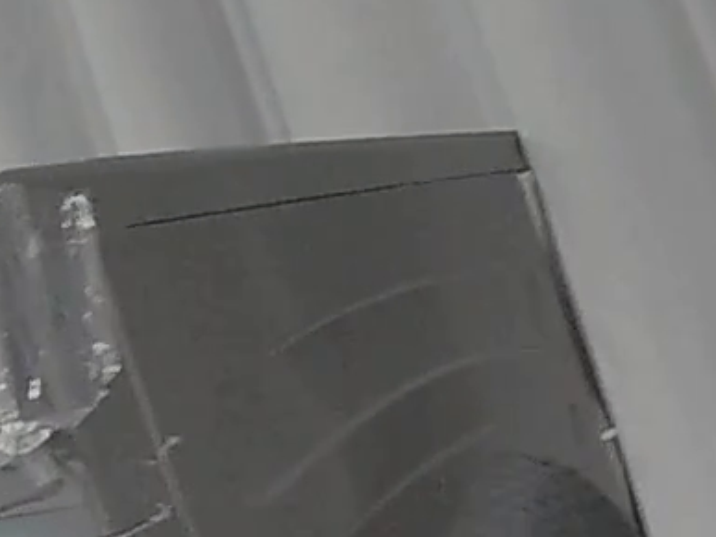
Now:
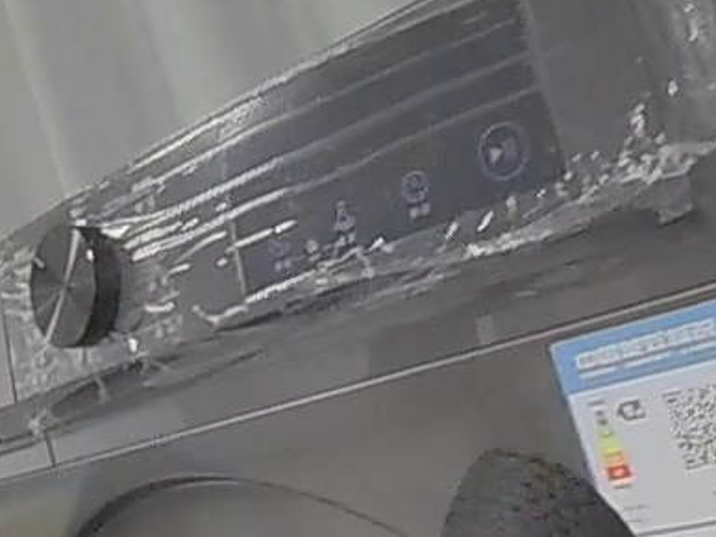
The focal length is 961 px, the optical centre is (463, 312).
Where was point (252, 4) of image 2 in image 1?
[49, 108]
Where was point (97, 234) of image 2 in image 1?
out of view
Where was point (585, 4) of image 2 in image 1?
out of view
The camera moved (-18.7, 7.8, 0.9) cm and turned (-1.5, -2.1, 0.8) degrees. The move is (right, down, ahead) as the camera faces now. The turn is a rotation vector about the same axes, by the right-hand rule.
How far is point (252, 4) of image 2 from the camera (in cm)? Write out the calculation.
In image 1: (49, 108)
Lens distortion: too large to triangulate
Estimated depth ≈ 92.9 cm
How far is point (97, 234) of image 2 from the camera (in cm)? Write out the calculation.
In image 1: out of view, so can't triangulate
Estimated depth ≈ 42.7 cm
